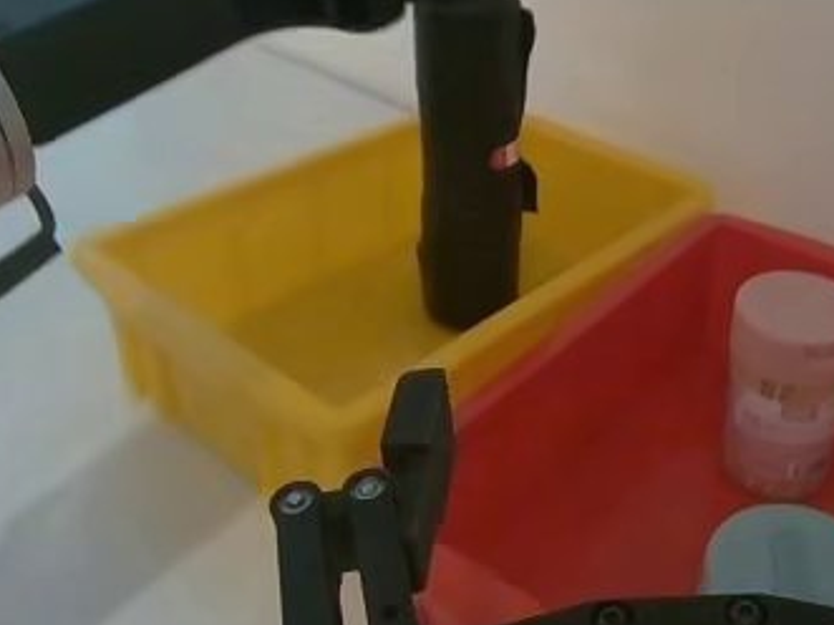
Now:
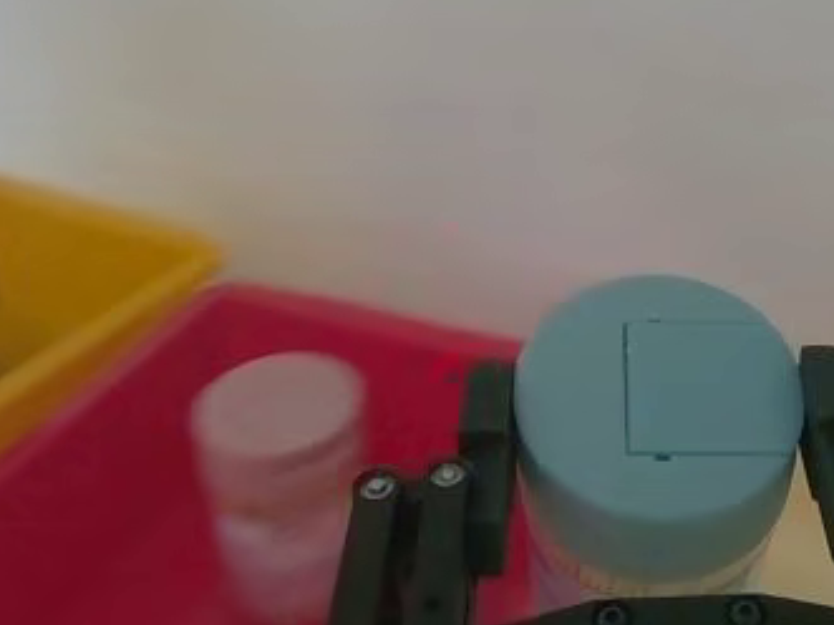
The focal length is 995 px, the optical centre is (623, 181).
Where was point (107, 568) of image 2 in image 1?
[623, 424]
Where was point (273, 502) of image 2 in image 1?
[793, 385]
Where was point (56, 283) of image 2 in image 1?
[559, 202]
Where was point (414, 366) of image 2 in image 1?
out of view
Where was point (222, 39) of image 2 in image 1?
[713, 15]
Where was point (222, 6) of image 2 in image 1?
out of view
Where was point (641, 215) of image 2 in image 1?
out of view
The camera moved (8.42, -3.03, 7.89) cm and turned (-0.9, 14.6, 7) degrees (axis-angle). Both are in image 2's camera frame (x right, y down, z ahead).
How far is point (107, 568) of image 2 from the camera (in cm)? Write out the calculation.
Same point in image 1: (623, 424)
Lens distortion: small
Without the rotation = (623, 424) rotated by (0.9, -14.6, -7) degrees = (395, 428)
Disparity in x = 395 - 107 = 288 px
Pixels from centre = 395 - 623 = -228 px
Depth = (focal length * move right - pixels from centre * move ahead) / disparity = (995 * 8.42 - (-228) * 7.89) / 288 = (8377.9 - (-1798.92)) / 288 = 10176.82 / 288 = 35.3 cm
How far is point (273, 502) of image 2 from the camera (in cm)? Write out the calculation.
Same point in image 1: (793, 385)
Lens distortion: small
Without the rotation = (793, 385) rotated by (0.9, -14.6, -7) degrees = (560, 360)
Disparity in x = 560 - 273 = 287 px
Pixels from centre = 560 - 623 = -63 px
Depth = (focal length * move right - pixels from centre * move ahead) / disparity = (995 * 8.42 - (-63) * 7.89) / 287 = (8377.9 - (-497.07)) / 287 = 8874.97 / 287 = 30.9 cm
